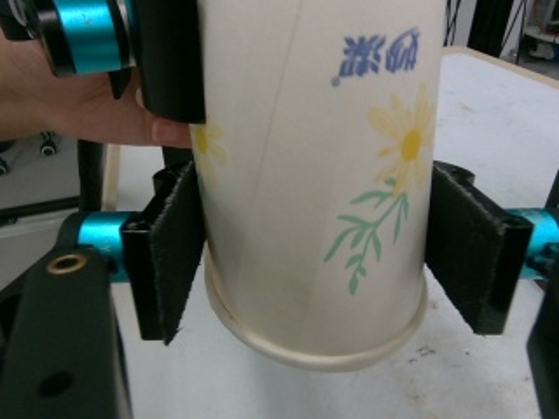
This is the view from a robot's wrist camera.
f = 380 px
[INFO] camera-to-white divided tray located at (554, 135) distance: not in the image
[INFO] cup position in the image: (311, 175)
